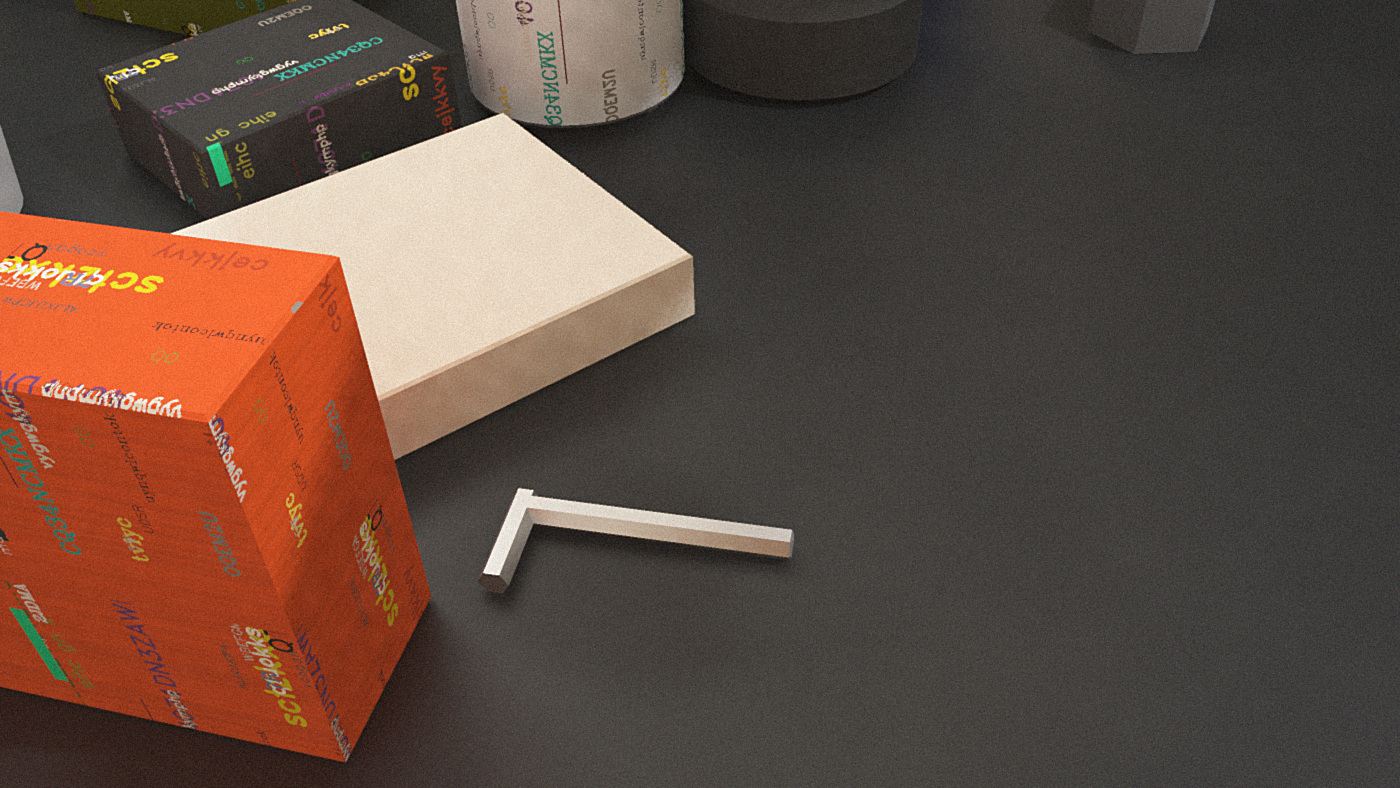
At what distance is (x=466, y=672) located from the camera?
23.8 cm

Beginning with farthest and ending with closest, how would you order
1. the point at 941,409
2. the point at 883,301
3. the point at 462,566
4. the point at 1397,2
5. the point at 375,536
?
the point at 1397,2 > the point at 883,301 > the point at 941,409 > the point at 462,566 > the point at 375,536

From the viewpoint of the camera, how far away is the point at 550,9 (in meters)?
0.362

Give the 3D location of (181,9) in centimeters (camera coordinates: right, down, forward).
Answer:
(-19.2, -14.3, 44.6)

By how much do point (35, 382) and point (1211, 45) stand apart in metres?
0.399

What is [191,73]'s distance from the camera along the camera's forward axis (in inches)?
14.46

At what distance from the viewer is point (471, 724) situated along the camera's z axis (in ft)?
0.752

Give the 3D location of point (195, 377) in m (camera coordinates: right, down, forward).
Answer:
(-0.072, -0.002, 0.171)

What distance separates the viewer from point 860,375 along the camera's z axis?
301mm

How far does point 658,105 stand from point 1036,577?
216 millimetres

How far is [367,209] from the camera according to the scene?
1.069 feet

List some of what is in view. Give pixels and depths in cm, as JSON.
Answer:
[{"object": "hex key", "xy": [621, 526], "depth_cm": 25.9}]

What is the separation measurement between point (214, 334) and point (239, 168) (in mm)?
184

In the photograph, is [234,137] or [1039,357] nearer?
[1039,357]

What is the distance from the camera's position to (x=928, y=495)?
0.888 ft

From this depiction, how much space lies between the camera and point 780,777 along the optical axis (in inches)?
8.64

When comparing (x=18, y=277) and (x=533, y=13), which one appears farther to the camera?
(x=533, y=13)
